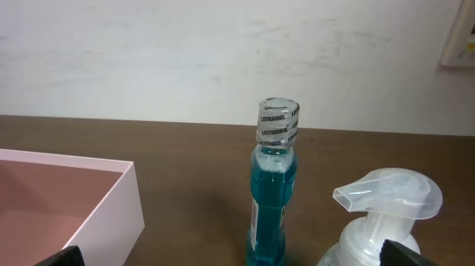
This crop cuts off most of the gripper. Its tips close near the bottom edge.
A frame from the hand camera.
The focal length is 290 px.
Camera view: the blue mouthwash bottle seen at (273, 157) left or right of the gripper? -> For the blue mouthwash bottle seen at (273, 157), it's right.
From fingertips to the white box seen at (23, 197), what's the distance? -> Around 14.4 inches to the white box seen at (23, 197).
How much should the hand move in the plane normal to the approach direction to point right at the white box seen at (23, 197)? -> In the gripper frame, pointing the fingers straight at the white box seen at (23, 197) calls for a shift of 10.0 inches left and 4.9 inches down.
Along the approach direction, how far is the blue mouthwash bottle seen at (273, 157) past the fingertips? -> 4.9 inches ahead.
